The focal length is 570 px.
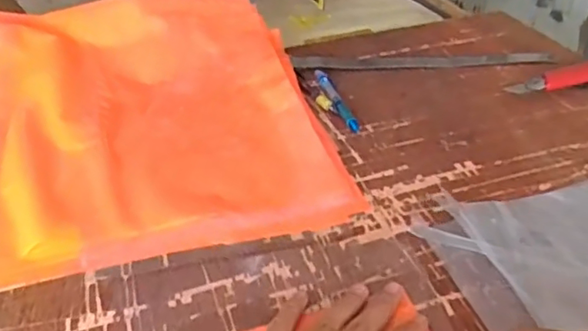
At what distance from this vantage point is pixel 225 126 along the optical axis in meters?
0.571

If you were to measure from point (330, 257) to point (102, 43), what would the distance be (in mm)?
409

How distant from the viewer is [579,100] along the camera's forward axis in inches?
23.49

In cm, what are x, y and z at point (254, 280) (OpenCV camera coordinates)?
(-2.8, 8.2, 40.7)

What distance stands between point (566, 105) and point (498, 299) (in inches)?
11.44

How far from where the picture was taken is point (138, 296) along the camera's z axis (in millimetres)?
398

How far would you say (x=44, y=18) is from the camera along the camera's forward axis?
0.676m

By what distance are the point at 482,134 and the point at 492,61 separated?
16.5cm

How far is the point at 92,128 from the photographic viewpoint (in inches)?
21.66

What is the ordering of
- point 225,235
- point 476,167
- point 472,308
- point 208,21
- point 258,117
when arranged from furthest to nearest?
point 208,21 → point 258,117 → point 476,167 → point 225,235 → point 472,308

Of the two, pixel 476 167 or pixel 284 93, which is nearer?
pixel 476 167

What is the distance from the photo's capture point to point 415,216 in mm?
453

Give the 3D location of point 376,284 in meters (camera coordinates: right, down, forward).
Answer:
(0.058, 0.083, 0.398)

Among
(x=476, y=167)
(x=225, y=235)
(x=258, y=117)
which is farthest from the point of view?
(x=258, y=117)

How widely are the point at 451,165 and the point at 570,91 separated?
0.201m

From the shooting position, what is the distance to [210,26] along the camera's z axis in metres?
0.705

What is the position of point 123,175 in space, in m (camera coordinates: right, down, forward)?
(-0.148, 0.009, 0.497)

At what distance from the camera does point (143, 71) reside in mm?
644

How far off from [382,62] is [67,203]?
1.305ft

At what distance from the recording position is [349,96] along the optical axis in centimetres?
62.2

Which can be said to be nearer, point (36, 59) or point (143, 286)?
point (143, 286)

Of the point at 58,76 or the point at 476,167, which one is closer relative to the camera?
the point at 476,167

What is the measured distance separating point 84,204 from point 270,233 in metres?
0.156
